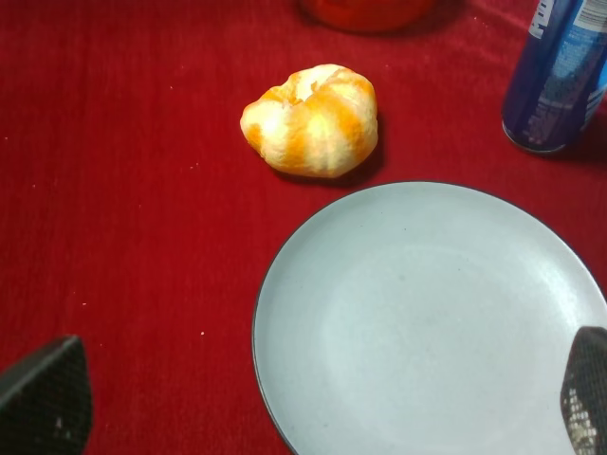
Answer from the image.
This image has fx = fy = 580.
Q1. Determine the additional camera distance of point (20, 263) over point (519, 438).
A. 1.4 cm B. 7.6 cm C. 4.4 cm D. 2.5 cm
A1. B. 7.6 cm

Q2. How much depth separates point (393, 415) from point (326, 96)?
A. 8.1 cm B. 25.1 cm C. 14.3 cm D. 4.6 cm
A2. A. 8.1 cm

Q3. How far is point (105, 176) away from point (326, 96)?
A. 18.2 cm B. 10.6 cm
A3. A. 18.2 cm

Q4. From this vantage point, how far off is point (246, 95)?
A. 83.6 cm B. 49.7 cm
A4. B. 49.7 cm

